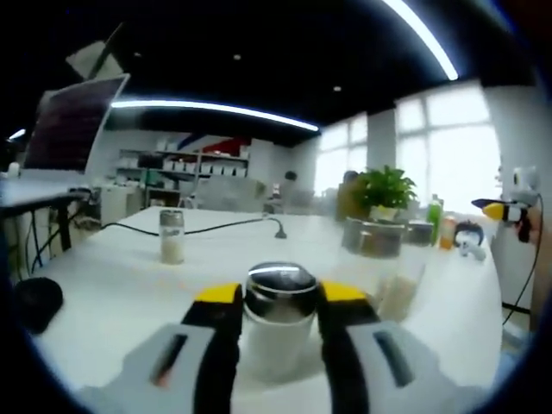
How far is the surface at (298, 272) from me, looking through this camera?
10.3 cm
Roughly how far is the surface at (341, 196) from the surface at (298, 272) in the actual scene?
107.9 cm
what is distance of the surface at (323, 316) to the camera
8.2 cm
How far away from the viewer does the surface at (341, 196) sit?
110.8 cm
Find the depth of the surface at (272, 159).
552.9 cm
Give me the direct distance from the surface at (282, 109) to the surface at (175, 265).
412.3 cm
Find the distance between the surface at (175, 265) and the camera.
25.4 cm
